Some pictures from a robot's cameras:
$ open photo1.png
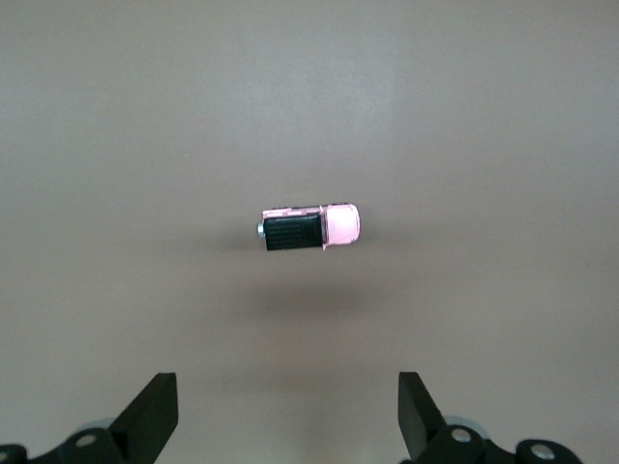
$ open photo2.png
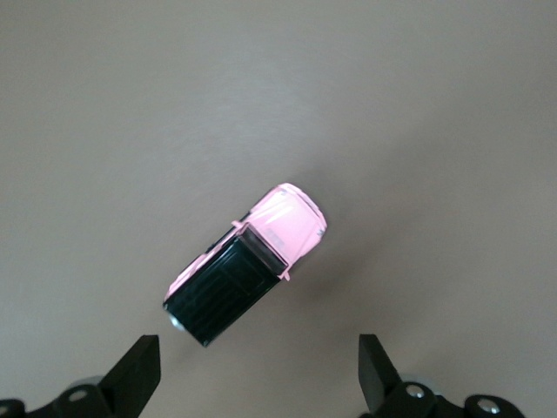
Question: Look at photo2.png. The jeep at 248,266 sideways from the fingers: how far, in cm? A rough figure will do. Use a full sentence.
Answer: To be in line with the jeep at 248,266, the fingertips should slide 1 centimeter left.

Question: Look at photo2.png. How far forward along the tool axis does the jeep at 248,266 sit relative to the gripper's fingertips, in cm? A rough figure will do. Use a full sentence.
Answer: Ignoring sideways offset, the jeep at 248,266 is ahead of the fingertips along the gripper's pointing direction by 6 centimeters.

